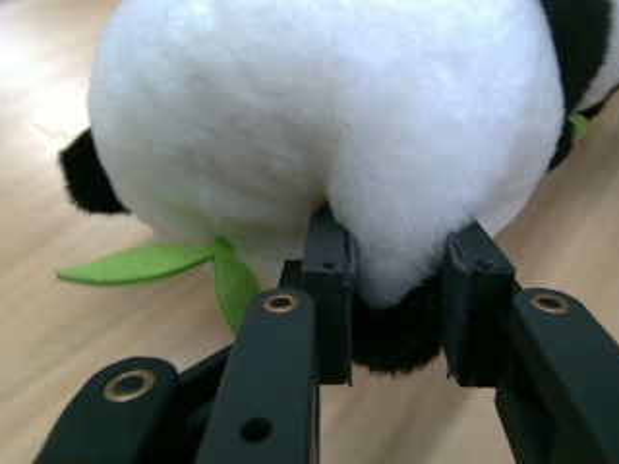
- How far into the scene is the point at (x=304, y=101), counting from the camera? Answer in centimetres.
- Roughly 9.9 cm
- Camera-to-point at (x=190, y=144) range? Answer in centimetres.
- Roughly 9.9 cm
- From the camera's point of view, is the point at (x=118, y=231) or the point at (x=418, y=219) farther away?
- The point at (x=118, y=231)
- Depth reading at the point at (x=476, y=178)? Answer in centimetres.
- Roughly 9.4 cm
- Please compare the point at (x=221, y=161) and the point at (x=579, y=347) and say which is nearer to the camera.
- The point at (x=579, y=347)
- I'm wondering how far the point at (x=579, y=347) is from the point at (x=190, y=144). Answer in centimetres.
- Roughly 8.7 cm
